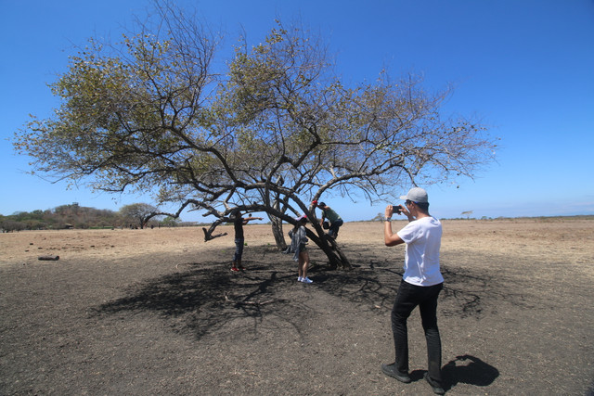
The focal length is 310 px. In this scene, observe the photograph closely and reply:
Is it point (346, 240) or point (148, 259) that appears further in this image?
point (346, 240)

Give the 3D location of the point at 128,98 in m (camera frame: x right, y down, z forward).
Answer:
(-3.23, -1.90, 6.03)

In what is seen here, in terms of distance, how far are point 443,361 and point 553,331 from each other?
2351 millimetres

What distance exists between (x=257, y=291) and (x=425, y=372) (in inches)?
173

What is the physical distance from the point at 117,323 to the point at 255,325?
2.41m

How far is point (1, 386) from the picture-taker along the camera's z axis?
135 inches

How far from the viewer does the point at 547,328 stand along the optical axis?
5016mm

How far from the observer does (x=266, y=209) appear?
8609 mm

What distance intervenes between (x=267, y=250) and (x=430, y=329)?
1250cm

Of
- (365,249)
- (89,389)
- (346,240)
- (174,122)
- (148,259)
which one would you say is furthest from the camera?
(346,240)

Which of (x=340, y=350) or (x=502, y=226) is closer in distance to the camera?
(x=340, y=350)

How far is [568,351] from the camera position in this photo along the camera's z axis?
4.20 meters

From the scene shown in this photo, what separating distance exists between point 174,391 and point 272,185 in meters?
5.87

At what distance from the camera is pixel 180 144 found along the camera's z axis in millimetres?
8508

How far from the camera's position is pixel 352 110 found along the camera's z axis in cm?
772

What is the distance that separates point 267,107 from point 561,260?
479 inches

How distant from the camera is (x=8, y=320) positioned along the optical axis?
5.50m

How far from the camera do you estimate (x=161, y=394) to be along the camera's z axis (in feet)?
10.8

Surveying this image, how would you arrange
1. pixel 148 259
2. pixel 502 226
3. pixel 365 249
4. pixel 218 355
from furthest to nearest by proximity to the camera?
1. pixel 502 226
2. pixel 365 249
3. pixel 148 259
4. pixel 218 355

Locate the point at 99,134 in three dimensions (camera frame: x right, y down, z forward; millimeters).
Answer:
(-4015, -1304, 6402)

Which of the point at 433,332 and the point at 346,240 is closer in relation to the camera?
the point at 433,332

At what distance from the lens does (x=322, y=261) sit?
39.0 ft

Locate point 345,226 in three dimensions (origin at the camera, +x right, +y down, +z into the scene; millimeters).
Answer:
(6290, 3714, 40594)
